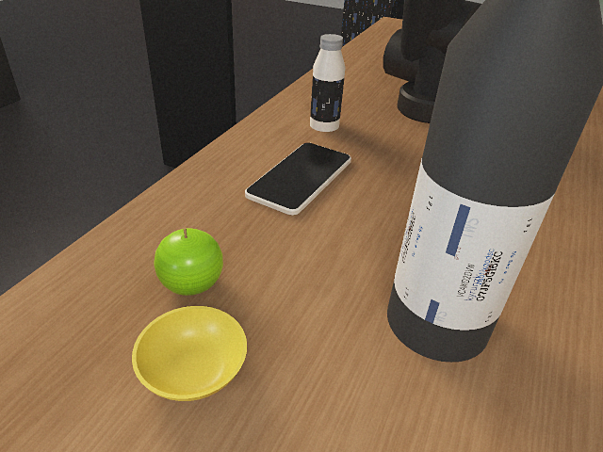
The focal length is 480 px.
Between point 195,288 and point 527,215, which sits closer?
point 527,215

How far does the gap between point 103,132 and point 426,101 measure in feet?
7.235

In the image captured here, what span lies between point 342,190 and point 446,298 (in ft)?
0.844

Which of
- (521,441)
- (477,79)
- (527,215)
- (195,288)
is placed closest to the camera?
(477,79)

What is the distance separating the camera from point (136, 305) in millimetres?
425

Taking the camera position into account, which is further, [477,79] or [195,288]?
[195,288]

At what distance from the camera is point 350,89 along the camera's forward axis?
0.838m

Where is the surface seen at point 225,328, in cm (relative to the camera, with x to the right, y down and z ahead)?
(-6.2, 8.3, 38.9)

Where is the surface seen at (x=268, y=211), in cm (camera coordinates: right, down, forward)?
(-3.7, -1.7, 54.7)

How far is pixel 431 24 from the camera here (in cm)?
66.9

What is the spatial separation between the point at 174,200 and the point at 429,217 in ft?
1.064

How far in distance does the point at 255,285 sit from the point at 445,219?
0.199 metres

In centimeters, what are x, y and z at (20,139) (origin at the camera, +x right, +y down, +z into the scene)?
(-144.7, -44.3, 241.9)

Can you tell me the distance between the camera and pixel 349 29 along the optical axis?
9.041 ft

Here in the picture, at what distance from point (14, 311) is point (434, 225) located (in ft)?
1.180

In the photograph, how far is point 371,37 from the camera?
1.083 meters

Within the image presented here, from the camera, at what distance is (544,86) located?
25.3cm

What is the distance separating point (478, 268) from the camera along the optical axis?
332 millimetres

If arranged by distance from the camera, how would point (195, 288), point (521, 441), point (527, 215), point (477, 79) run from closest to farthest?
point (477, 79) < point (527, 215) < point (521, 441) < point (195, 288)

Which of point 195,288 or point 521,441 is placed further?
point 195,288

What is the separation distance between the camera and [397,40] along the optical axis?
75.4 centimetres

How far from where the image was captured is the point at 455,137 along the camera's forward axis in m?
0.293

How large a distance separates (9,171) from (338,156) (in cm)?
209.2
